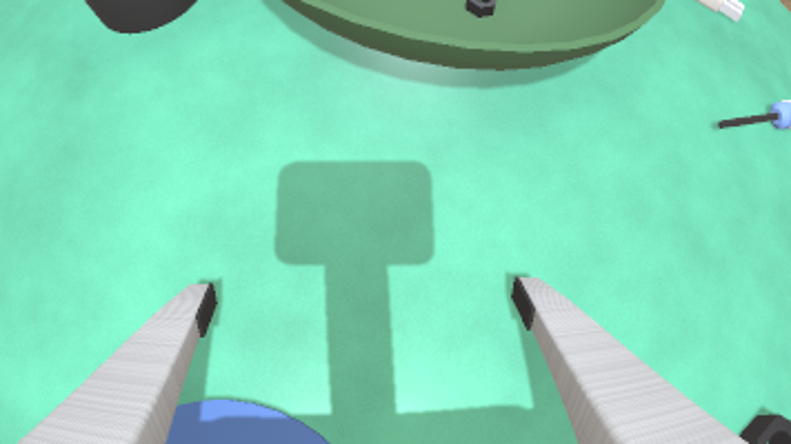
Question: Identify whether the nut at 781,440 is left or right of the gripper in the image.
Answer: right

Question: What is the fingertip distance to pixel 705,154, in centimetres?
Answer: approx. 16.4 centimetres

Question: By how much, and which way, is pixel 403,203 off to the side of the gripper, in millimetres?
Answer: right: 14 millimetres

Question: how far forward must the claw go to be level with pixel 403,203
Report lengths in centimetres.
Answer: approx. 3.2 centimetres

